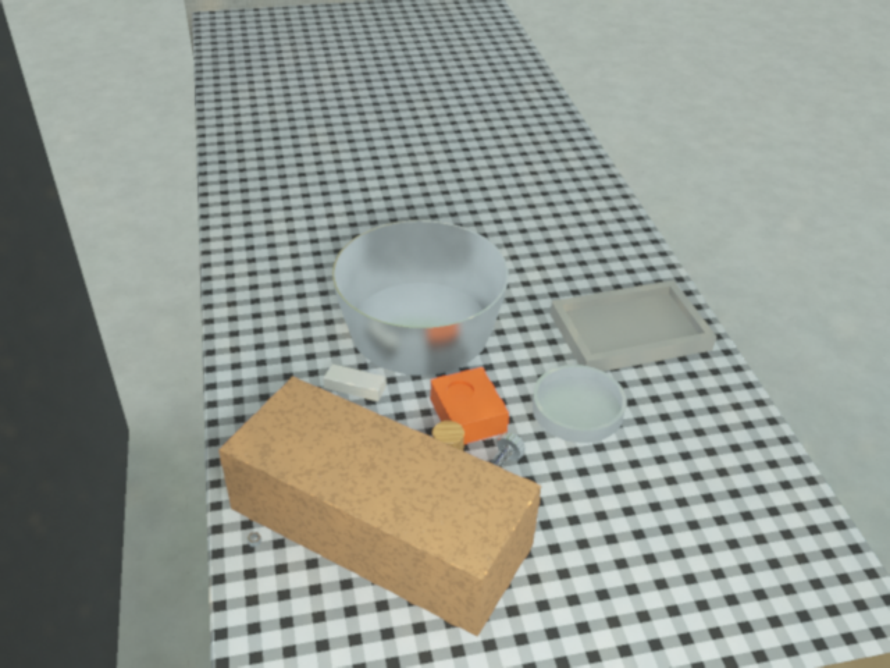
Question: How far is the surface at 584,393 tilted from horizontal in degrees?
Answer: 0

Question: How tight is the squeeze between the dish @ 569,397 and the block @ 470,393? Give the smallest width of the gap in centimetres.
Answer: 3.0

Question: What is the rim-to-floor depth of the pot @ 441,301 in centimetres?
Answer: 6.7

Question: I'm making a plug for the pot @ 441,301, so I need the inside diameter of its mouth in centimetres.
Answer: 16.0

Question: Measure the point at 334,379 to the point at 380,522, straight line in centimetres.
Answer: 21.7

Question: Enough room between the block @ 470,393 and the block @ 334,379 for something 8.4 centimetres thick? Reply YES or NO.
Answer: NO

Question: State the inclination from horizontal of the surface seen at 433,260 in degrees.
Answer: 77

